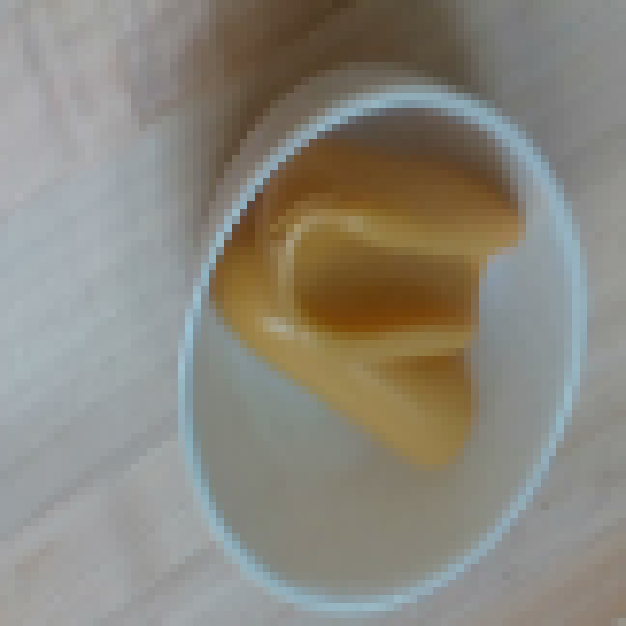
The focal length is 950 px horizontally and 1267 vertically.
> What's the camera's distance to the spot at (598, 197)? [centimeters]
around 29.7 cm
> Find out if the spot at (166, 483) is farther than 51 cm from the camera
nope
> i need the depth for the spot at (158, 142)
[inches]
around 10.5 in
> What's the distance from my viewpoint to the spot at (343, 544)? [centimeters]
around 28.1 cm
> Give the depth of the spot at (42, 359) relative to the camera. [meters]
around 0.284 m
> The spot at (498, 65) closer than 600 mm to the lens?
yep
